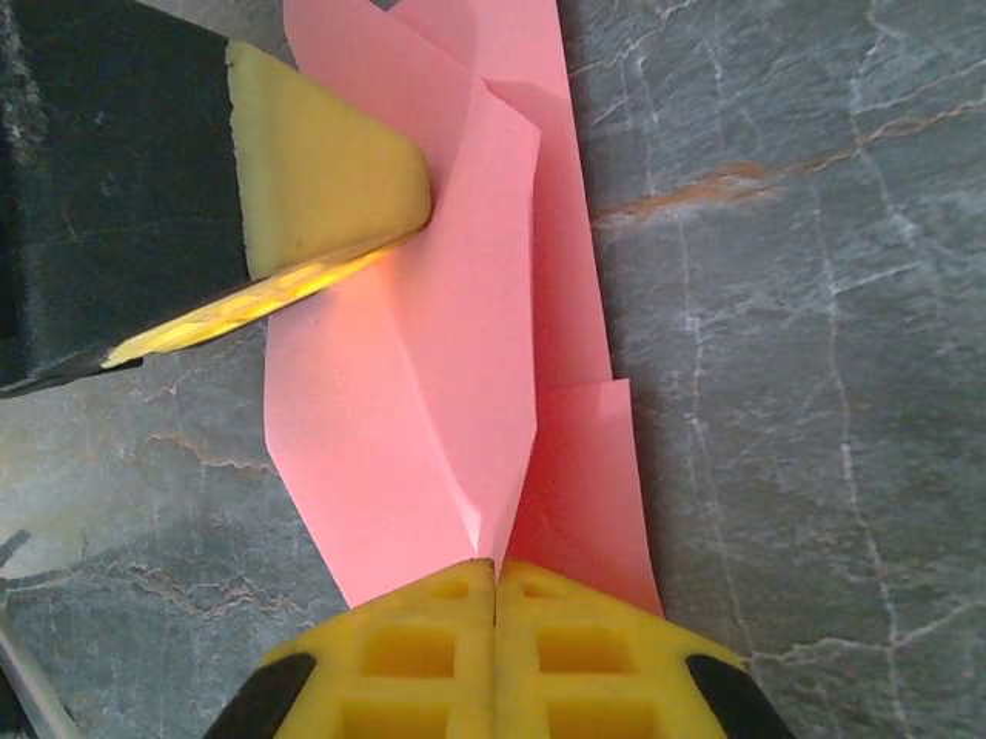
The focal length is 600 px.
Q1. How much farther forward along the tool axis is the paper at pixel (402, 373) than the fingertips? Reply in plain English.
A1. Close to 4.2 centimeters.

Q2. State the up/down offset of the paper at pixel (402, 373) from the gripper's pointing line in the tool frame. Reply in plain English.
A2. Looks like 1.6 centimeters up.

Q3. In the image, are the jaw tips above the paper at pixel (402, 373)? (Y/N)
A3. N.

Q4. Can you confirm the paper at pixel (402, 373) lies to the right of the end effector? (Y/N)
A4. N

